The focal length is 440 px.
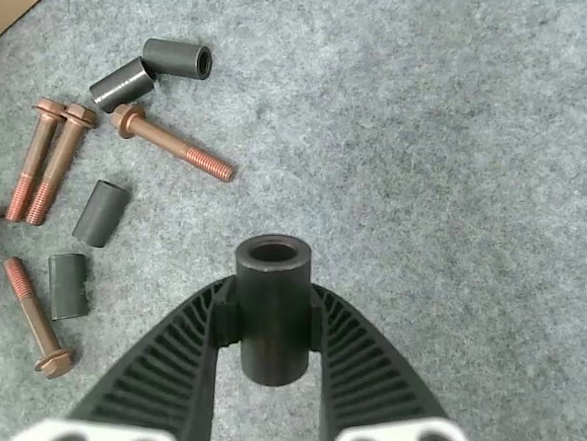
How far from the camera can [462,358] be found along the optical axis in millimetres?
208

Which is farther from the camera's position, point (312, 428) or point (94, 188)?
point (94, 188)

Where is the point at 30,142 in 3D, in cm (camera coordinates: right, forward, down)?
(-16.2, 27.6, -4.8)

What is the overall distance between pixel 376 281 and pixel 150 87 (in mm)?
165

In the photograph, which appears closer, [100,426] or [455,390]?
[100,426]

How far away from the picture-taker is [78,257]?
24.7 centimetres

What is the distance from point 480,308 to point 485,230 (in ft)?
0.121

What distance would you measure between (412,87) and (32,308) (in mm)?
238

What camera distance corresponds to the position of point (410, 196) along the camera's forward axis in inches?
8.74

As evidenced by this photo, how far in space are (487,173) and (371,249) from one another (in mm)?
67

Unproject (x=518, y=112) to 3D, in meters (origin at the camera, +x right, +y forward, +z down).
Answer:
(0.109, 0.215, -0.052)

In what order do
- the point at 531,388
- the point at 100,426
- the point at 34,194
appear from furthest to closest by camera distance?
the point at 34,194
the point at 531,388
the point at 100,426

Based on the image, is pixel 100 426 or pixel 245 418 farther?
pixel 245 418

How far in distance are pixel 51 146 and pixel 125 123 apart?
58mm

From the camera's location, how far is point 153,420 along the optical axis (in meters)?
0.080

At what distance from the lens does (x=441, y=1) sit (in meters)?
0.230

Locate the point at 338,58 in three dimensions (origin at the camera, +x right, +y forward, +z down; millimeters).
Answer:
(24, 238, -87)

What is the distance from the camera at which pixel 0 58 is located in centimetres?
28.9

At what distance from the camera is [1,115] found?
0.283m

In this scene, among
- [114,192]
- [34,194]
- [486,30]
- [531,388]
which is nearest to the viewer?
[531,388]

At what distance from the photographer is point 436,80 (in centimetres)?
22.6

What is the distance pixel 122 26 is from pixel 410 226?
0.682 feet

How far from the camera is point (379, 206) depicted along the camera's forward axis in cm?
22.5
